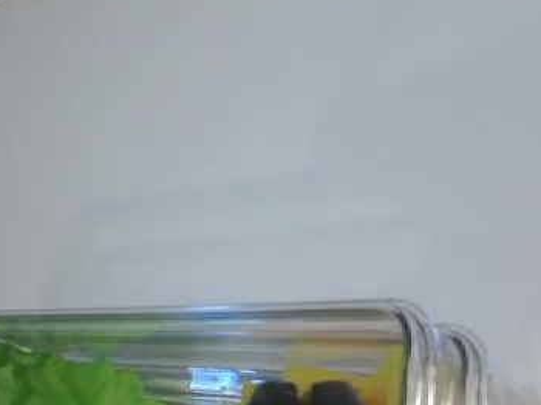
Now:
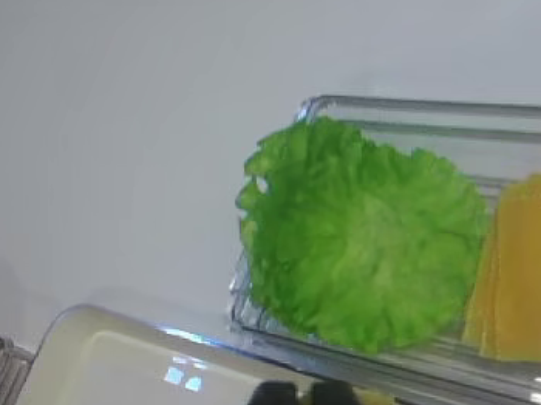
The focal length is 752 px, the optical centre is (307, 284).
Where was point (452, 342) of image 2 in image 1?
out of view
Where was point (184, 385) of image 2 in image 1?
out of view
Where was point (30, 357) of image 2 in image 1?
out of view
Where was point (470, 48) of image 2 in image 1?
[203, 152]
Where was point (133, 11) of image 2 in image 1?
out of view
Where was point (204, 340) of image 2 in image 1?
out of view
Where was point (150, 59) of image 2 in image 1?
out of view
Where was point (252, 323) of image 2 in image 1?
out of view
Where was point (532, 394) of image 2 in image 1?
out of view
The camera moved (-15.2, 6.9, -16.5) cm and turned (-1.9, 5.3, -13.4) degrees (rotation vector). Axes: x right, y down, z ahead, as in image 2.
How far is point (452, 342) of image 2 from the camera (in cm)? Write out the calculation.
Match in image 1: out of view, so can't triangulate
Depth by eye ≈ 36.4 cm
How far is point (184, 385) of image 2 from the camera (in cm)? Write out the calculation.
Match in image 1: out of view, so can't triangulate
Depth by eye ≈ 46.2 cm
